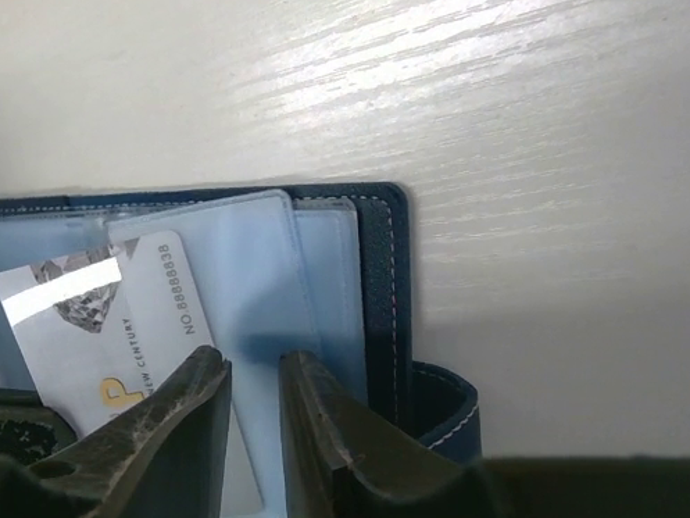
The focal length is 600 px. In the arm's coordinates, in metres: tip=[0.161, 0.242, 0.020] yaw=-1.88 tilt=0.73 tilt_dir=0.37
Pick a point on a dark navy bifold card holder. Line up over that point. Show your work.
Dark navy bifold card holder: at (328, 220)
Spot straight below the gripper: (262, 358)
Offset right in the picture: about 0.014 m
Offset up in the picture: about 0.037 m
Picture right, in the arm's axes = (cos(yaw), sin(yaw)) = (cos(-1.88), sin(-1.88)) = (-0.304, -0.953)
Picture up, in the arm's axes = (-sin(yaw), cos(yaw)) = (0.953, -0.304)
Move = offset right * picture right + offset up * picture up = 0.014 * (-0.304, -0.953) + 0.037 * (0.953, -0.304) = (0.031, -0.025) m
Target = tip + move = (0.161, 0.242) + (0.031, -0.025) = (0.192, 0.217) m
Distance to move = sqrt(0.031^2 + (-0.025)^2) = 0.040 m
Lined up already (within 0.02 m)? 0.040 >= 0.02, so no
